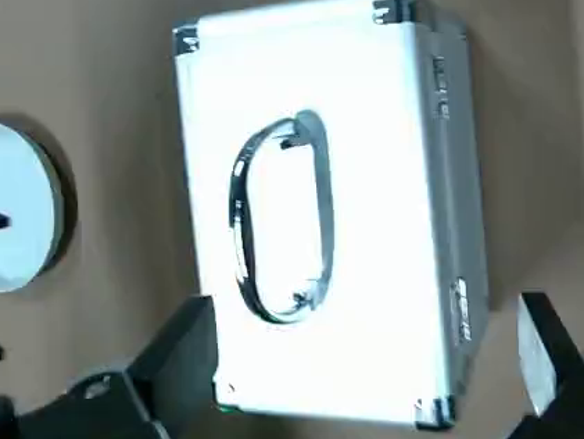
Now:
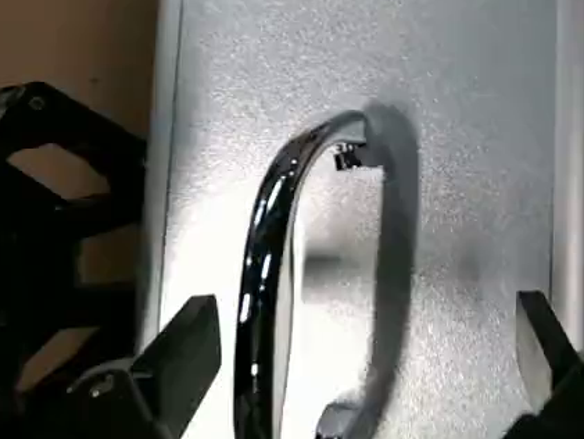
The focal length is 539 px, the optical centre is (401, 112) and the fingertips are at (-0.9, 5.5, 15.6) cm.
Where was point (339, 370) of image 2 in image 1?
[304, 259]
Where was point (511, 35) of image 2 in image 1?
[368, 60]
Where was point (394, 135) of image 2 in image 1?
[313, 126]
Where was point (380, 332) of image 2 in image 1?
[324, 236]
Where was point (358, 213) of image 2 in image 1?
[300, 172]
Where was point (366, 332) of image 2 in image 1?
[316, 236]
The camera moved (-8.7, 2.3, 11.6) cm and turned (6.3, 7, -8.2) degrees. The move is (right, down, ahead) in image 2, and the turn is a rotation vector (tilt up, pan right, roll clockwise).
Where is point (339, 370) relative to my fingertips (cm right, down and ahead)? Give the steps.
Match in image 1: (304, 259)
Lens distortion: small
Without the rotation = (304, 259) rotated by (-6.3, -7, 8.2) degrees = (203, 309)
Parallax in x = 203 − 339 = -136 px
Pixels from centre = 203 − 401 = -198 px
Depth = (focal length × move right − pixels from centre × move ahead) / parallax = (539 × (-8.7) − (-198) × 11.6) / (-136) = (-4689.3 − (-2296.8)) / (-136) = -2392.5 / (-136) = 17.6 cm
Right of the camera = (x − centre x) × depth / focal length = (339 − 401) × 17.6 / 539 = -2.0 cm
Down from the camera = (y − centre y) × depth / focal length = (370 − 112) × 17.6 / 539 = 8.4 cm
Offset = (right, down, depth) − fingertips = (-2.0, 8.4, 17.6) − (-0.9, 5.5, 15.6) = (-1.1, 2.9, 2.0) cm
If I closed now, would that point be between the fingertips? no
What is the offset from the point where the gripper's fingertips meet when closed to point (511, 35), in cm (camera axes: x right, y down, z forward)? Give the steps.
Match in image 1: (368, 60)
Lens distortion: small
Without the rotation = (368, 60) rotated by (-6.3, -7, 8.2) degrees = (305, 110)
Parallax in x = 305 − 511 = -206 px
Pixels from centre = 305 − 401 = -96 px
Depth = (focal length × move right − pixels from centre × move ahead) / parallax = (539 × (-8.7) − (-96) × 11.6) / (-206) = (-4689.3 − (-1113.6)) / (-206) = -3575.7 / (-206) = 17.4 cm
Right of the camera = (x − centre x) × depth / focal length = (511 − 401) × 17.4 / 539 = 3.6 cm
Down from the camera = (y − centre y) × depth / focal length = (35 − 112) × 17.4 / 539 = -2.5 cm
Offset = (right, down, depth) − fingertips = (3.6, -2.5, 17.4) − (-0.9, 5.5, 15.6) = (4.5, -8.0, 1.8) cm
If I closed now, would that point be between the fingertips? no
